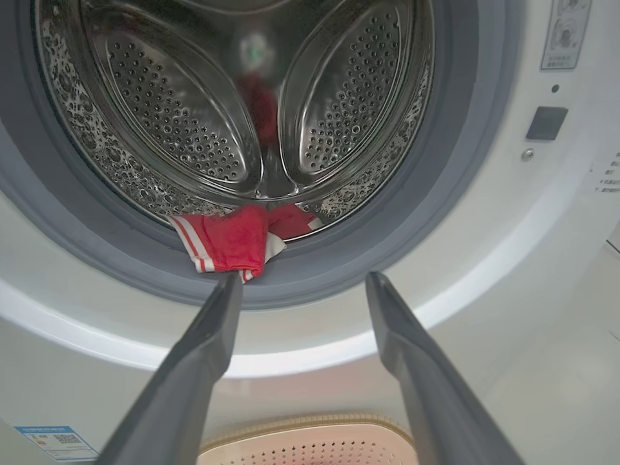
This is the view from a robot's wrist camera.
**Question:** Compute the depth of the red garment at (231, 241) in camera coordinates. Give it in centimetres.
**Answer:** 23 cm

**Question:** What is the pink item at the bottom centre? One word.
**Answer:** Basket

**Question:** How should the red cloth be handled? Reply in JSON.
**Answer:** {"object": "red cloth", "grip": "pinch a fold gently", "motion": "pull out slowly", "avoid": "pinching the rubber seal"}

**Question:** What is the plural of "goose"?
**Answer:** The plural of "goose" is "geese".

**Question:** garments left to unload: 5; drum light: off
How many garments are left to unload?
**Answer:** 5 garments

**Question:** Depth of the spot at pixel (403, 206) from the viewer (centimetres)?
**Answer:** 21 cm

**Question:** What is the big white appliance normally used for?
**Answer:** It is used for washing clothes.

